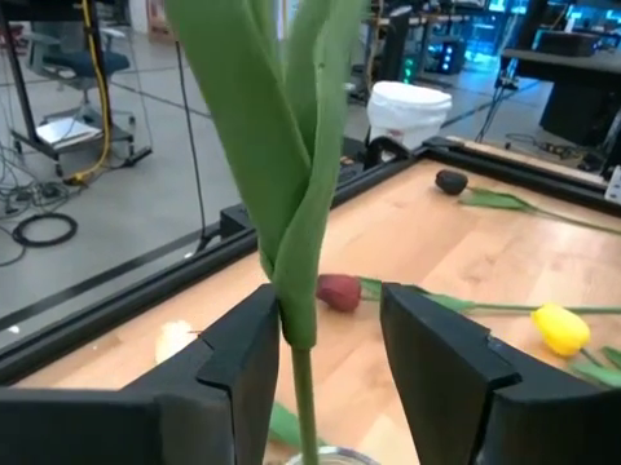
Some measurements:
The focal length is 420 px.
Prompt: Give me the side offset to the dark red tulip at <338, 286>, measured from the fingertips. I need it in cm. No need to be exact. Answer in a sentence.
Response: The TCP must translate sideways to align with the dark red tulip at <338, 286>, by 3cm right.

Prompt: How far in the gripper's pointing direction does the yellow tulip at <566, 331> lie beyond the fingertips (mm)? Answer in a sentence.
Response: In the gripper's forward direction, the gap from the tips to the yellow tulip at <566, 331> measures 205mm.

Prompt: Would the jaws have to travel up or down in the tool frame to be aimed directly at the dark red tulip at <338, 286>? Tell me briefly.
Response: It's down.

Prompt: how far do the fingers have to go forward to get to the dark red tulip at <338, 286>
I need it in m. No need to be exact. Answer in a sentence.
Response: Only counting the approach direction, the dark red tulip at <338, 286> is forward of the fingertip plane by 0.25m.

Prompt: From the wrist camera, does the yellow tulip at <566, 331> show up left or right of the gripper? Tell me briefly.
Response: The yellow tulip at <566, 331> lies to the gripper's right.

